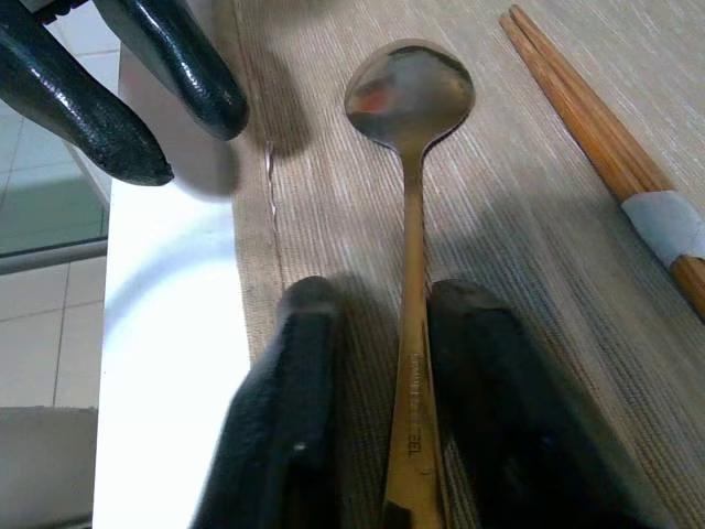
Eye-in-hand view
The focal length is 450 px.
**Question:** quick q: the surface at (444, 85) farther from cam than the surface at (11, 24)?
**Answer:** Yes.

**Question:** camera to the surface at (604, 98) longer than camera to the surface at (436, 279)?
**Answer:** Yes.

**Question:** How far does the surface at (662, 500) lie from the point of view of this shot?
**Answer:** 0.077 m.

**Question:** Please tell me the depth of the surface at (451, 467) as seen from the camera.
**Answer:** 0.078 m.

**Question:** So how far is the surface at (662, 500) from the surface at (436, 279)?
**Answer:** 0.058 m.

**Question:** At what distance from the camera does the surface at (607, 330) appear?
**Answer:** 0.095 m.

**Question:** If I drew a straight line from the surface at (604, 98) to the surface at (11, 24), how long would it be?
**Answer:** 0.152 m.

